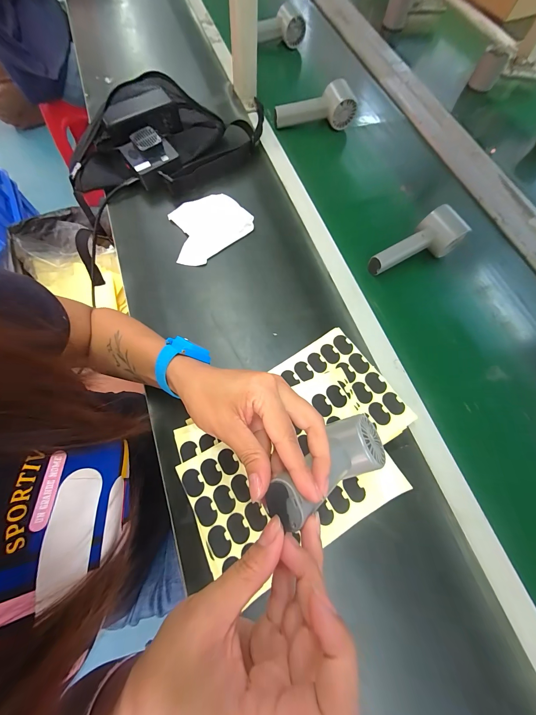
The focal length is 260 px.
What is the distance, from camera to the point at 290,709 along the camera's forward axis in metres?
0.102

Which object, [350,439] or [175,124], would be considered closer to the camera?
[350,439]

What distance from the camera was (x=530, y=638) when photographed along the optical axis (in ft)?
0.852

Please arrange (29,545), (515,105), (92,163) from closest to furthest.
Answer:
(29,545)
(92,163)
(515,105)

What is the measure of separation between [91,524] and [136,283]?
1.052 ft

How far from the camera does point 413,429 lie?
329 millimetres

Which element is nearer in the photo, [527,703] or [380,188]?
[527,703]

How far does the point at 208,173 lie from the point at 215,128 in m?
0.103

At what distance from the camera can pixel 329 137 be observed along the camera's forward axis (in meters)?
0.537

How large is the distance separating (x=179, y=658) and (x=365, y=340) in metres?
0.339

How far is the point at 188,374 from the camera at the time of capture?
0.711 ft

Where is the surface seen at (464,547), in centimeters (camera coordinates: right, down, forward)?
(21.4, 20.7, 28.7)

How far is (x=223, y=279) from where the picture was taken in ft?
1.348

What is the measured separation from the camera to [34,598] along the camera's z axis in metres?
0.166

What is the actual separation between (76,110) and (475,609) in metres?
1.885

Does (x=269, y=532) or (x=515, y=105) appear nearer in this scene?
(x=269, y=532)

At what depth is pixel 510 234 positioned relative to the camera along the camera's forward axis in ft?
1.523

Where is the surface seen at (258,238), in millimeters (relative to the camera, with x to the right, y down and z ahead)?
(-16, -197, 436)

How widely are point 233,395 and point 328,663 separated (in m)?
0.135

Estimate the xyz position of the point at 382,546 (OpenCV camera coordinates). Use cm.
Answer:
(12.7, 21.1, 29.3)

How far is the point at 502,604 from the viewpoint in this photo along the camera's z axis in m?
0.269

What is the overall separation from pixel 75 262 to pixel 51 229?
111mm

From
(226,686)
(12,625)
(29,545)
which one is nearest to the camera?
(226,686)
